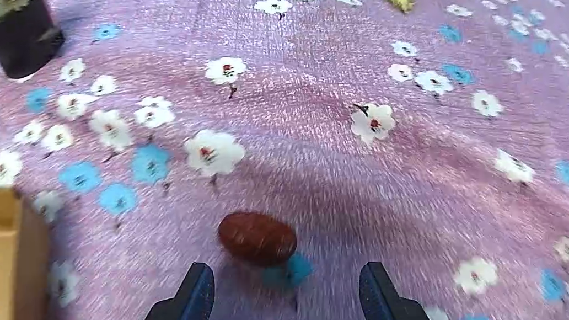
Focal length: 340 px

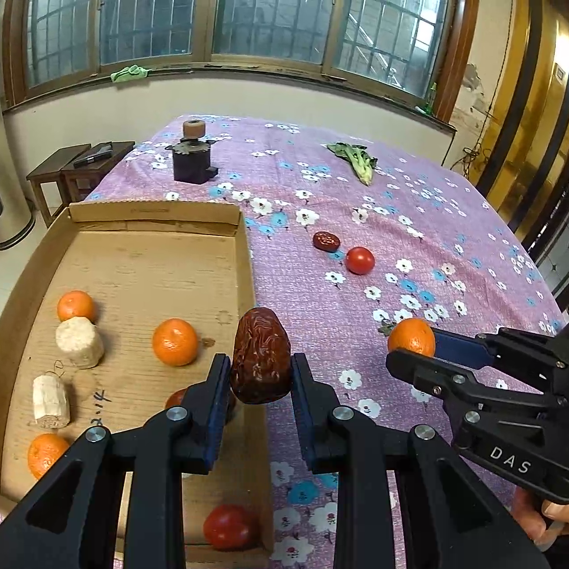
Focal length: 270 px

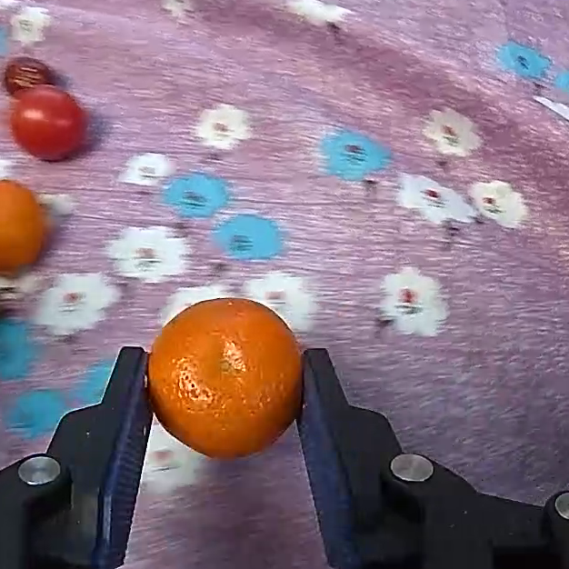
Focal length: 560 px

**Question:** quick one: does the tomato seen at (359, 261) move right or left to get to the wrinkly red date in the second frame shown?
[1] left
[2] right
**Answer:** 1

